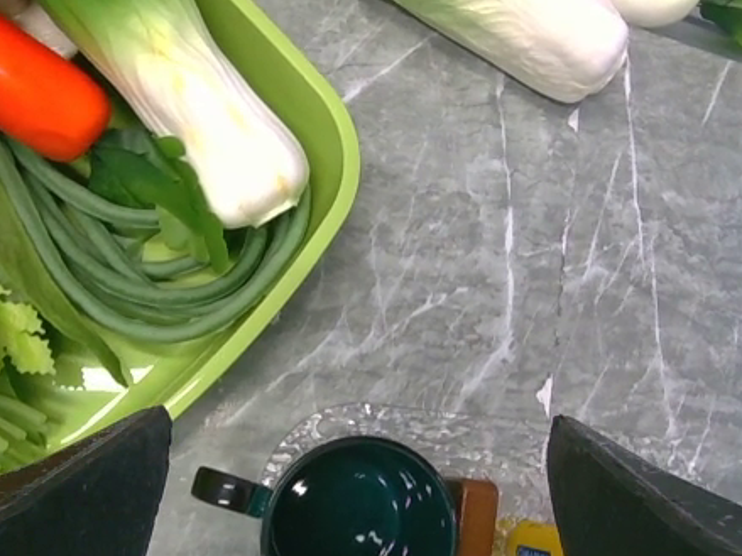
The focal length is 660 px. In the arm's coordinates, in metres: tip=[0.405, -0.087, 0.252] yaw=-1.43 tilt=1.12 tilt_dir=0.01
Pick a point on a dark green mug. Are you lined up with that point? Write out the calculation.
Dark green mug: pixel (357, 517)
Where the gripper would land if lowered straight down: (263, 469)
Gap right in the picture ~ 0.052 m
Gap up in the picture ~ -0.026 m
Picture right, in the arm's axes = (cos(yaw), sin(yaw)) = (cos(-1.43), sin(-1.43)) = (0.140, -0.990)
Picture up, in the arm's axes = (-sin(yaw), cos(yaw)) = (0.990, 0.140)
Move = gap right * picture right + gap up * picture up = 0.052 * (0.140, -0.990) + (-0.026) * (0.990, 0.140) = (-0.018, -0.055) m
Target = tip + move = (0.405, -0.087) + (-0.018, -0.055) = (0.387, -0.142) m
Distance to move = sqrt((-0.018)**2 + (-0.055)**2) = 0.058 m
Lined up (within 0.02 m)? 0.058 >= 0.02, so no
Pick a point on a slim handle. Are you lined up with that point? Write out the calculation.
Slim handle: pixel (222, 489)
Where the gripper would land if lowered straight down: (263, 469)
Gap right in the picture ~ -0.024 m
Gap up in the picture ~ -0.013 m
Picture right, in the arm's axes = (cos(yaw), sin(yaw)) = (cos(-1.43), sin(-1.43)) = (0.140, -0.990)
Picture up, in the arm's axes = (-sin(yaw), cos(yaw)) = (0.990, 0.140)
Move = gap right * picture right + gap up * picture up = -0.024 * (0.140, -0.990) + (-0.013) * (0.990, 0.140) = (-0.016, 0.022) m
Target = tip + move = (0.405, -0.087) + (-0.016, 0.022) = (0.389, -0.065) m
Distance to move = sqrt((-0.016)**2 + 0.022**2) = 0.027 m
Lined up (within 0.02 m)? 0.027 >= 0.02, so no
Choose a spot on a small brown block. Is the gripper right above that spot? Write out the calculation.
Small brown block: pixel (474, 496)
Where the gripper would land if lowered straight down: (263, 469)
Gap right in the picture ~ 0.092 m
Gap up in the picture ~ -0.014 m
Picture right, in the arm's axes = (cos(yaw), sin(yaw)) = (cos(-1.43), sin(-1.43)) = (0.140, -0.990)
Picture up, in the arm's axes = (-sin(yaw), cos(yaw)) = (0.990, 0.140)
Move = gap right * picture right + gap up * picture up = 0.092 * (0.140, -0.990) + (-0.014) * (0.990, 0.140) = (-0.001, -0.093) m
Target = tip + move = (0.405, -0.087) + (-0.001, -0.093) = (0.404, -0.180) m
Distance to move = sqrt((-0.001)**2 + (-0.093)**2) = 0.093 m
Lined up (within 0.02 m)? 0.093 >= 0.02, so no
